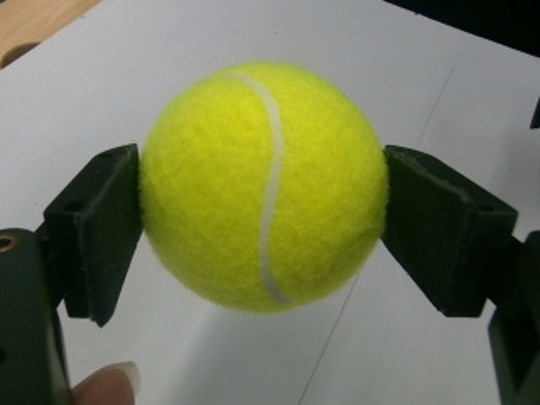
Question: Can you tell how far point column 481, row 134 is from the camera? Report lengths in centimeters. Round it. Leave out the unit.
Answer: 30

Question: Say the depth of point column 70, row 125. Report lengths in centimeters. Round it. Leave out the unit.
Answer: 25

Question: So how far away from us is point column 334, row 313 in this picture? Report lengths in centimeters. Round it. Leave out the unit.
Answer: 21

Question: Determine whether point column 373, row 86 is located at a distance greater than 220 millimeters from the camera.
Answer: yes

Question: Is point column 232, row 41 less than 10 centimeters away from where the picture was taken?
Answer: no

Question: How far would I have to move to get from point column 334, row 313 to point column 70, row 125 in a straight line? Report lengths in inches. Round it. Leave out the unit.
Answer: 8

